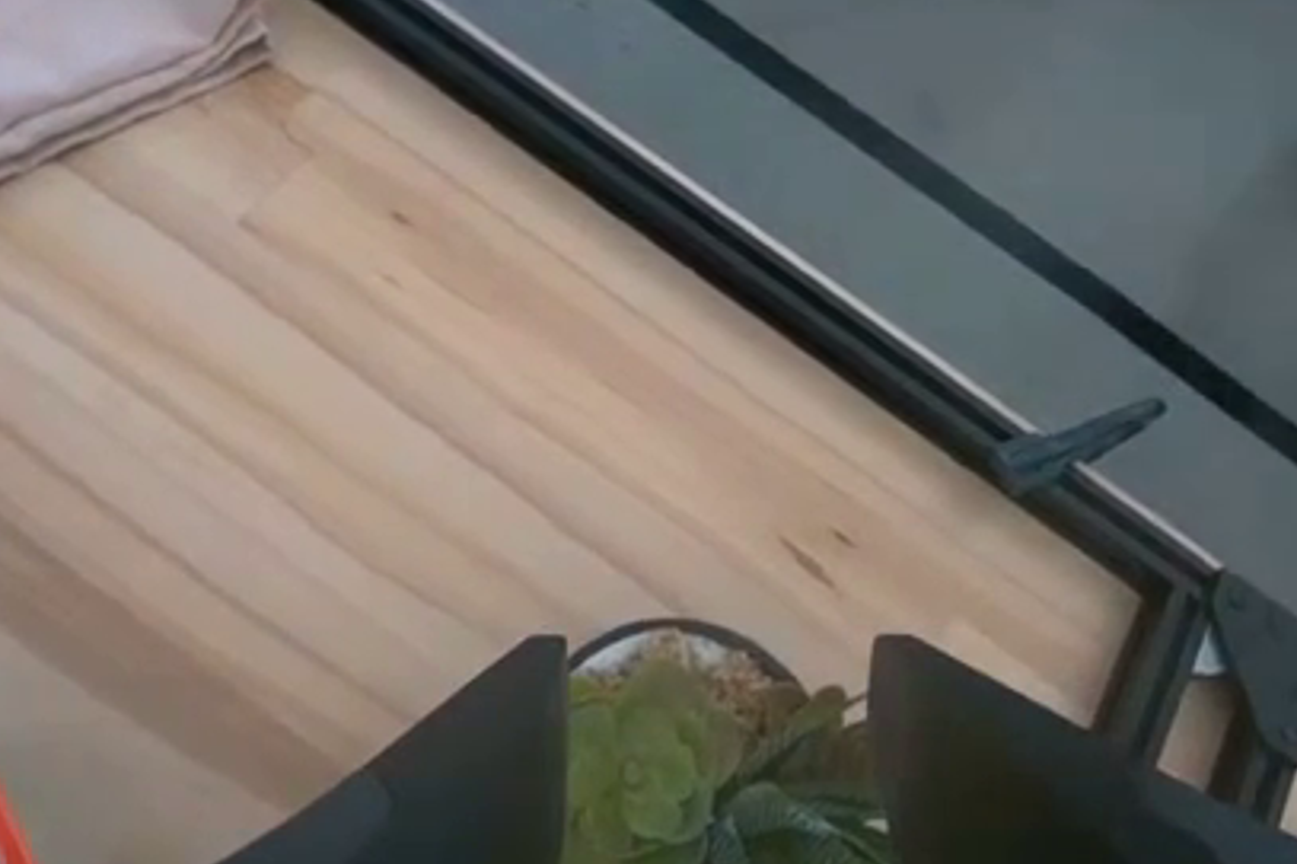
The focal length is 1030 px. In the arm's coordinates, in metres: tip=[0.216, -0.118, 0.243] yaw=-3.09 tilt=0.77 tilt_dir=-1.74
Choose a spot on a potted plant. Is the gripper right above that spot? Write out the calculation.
Potted plant: at (731, 862)
Spot straight below the gripper: (507, 831)
Offset right in the image ≈ 0.052 m
Offset up in the image ≈ -0.013 m
Image right, in the arm's axes = (cos(yaw), sin(yaw)) = (cos(-3.09), sin(-3.09)) = (-0.999, -0.052)
Image up, in the arm's axes = (-sin(yaw), cos(yaw)) = (0.052, -0.999)
Move = offset right × image right + offset up × image up = 0.052 × (-0.999, -0.052) + (-0.013) × (0.052, -0.999) = (-0.053, 0.010) m
New position = tip + move = (0.216, -0.118) + (-0.053, 0.010) = (0.163, -0.108) m
Distance to move = √((-0.053)² + 0.010²) = 0.054 m
Lined up (within 0.02 m)? 0.054 ≥ 0.02, so no
